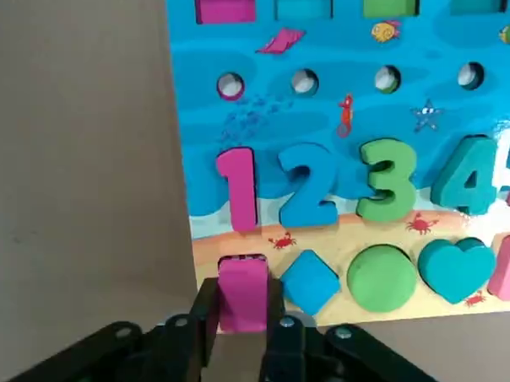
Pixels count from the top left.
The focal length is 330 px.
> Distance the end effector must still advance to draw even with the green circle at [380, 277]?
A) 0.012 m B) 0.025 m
A
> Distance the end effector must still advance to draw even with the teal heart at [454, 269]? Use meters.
0.013 m.
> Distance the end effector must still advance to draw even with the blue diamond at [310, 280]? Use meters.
0.010 m.
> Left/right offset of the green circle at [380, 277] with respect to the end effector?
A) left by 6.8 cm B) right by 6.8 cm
B
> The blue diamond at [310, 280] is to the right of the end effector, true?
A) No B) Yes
B
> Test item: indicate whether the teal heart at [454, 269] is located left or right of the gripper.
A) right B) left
A
